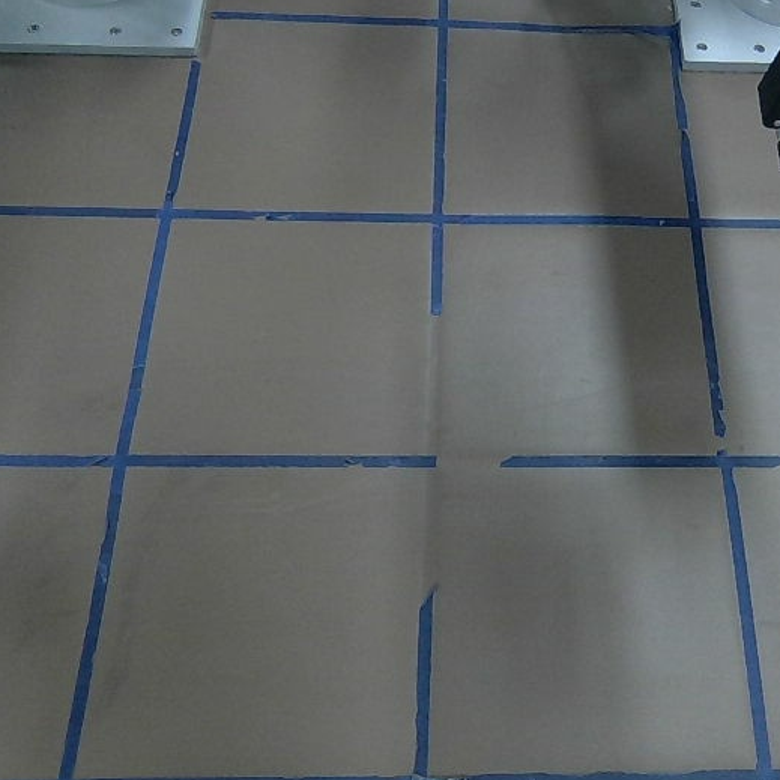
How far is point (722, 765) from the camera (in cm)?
74.6
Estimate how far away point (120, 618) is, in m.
0.777
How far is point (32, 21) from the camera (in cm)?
104.7
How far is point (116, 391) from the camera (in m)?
0.872
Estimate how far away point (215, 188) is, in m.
0.980
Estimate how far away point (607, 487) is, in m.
0.847
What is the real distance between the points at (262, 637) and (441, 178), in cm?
44.1
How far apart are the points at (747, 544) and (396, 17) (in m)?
0.635
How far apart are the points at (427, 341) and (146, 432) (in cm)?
24.2
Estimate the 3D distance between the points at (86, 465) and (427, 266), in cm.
32.7
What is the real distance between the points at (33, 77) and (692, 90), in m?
0.655
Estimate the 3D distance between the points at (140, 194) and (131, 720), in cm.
46.5
